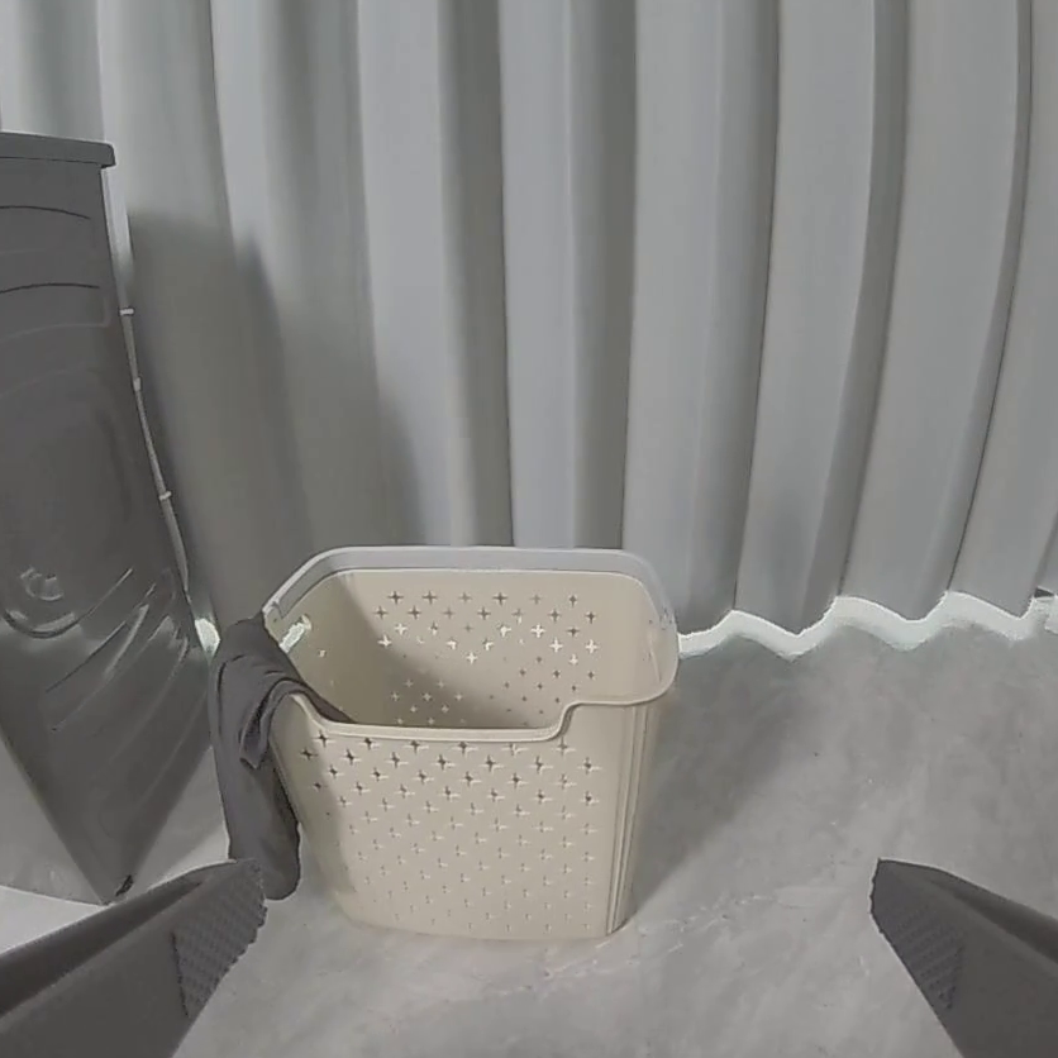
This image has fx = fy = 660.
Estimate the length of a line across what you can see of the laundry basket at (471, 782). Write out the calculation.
Actual size: about 42.3 cm
Edges: (471, 549), (471, 938)
Size in pixels = 938 - 549 = 389 px
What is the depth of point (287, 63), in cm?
73.0
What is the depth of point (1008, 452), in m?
1.019
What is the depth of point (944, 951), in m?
0.078
